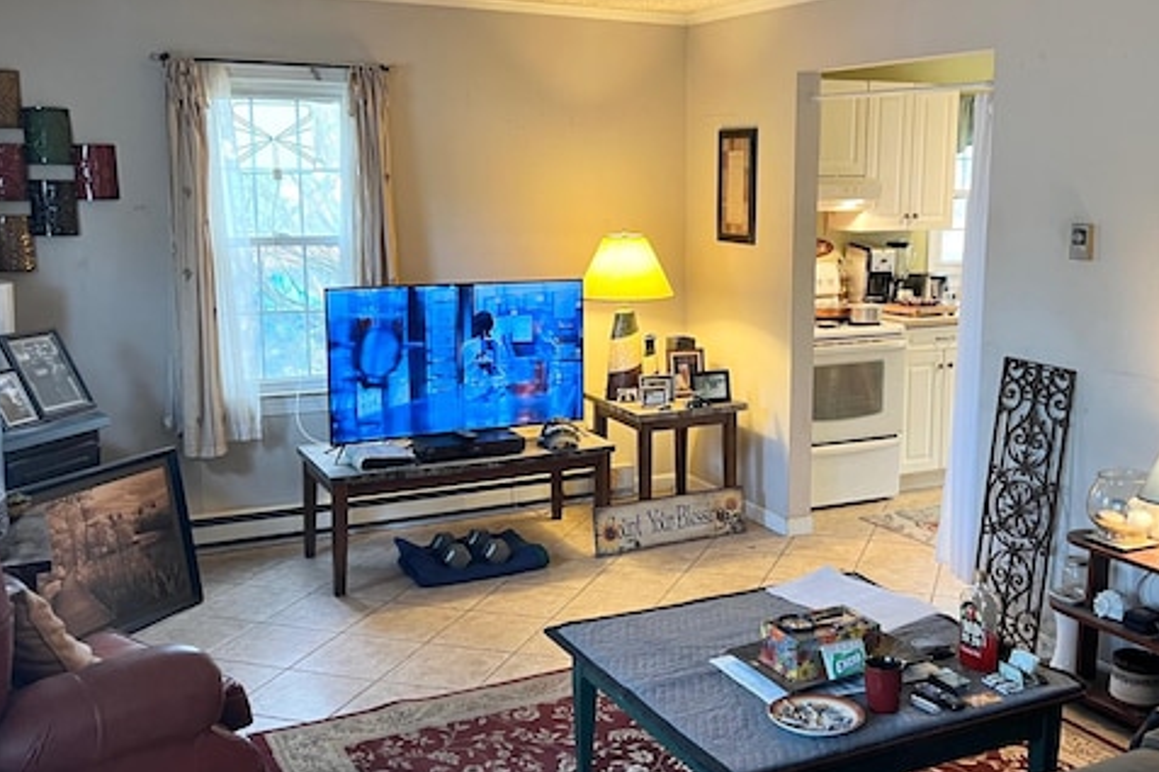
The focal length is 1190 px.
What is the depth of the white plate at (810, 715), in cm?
256.8
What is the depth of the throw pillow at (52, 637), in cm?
233.6
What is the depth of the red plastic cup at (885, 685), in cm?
260.7
